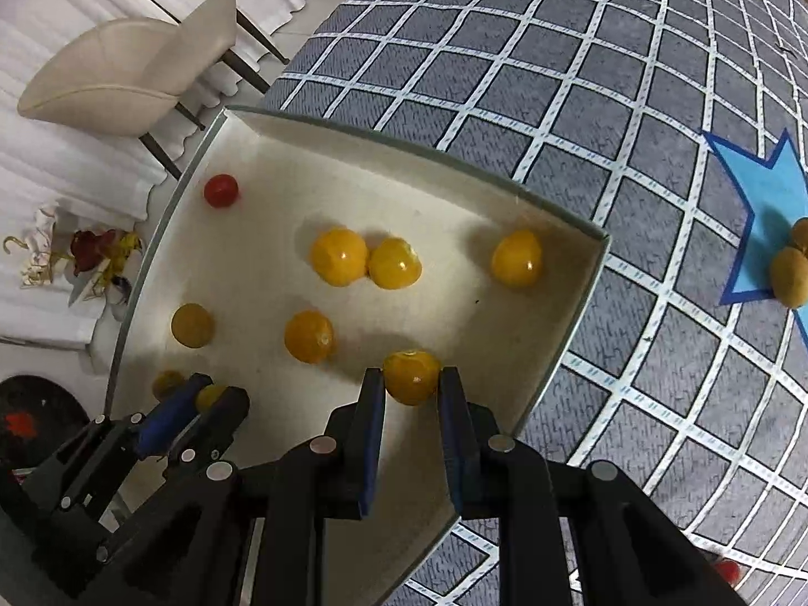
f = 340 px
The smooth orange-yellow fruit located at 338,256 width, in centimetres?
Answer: I'd say 2.3 cm.
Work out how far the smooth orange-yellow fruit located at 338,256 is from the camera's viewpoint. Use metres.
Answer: About 0.131 m from the camera.
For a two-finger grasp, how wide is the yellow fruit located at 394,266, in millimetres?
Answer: 20 mm or so.
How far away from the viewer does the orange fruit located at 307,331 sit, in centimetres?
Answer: Depth: 13.2 cm.
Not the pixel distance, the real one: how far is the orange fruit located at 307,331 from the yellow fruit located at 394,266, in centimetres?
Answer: Straight line: 4.3 cm.
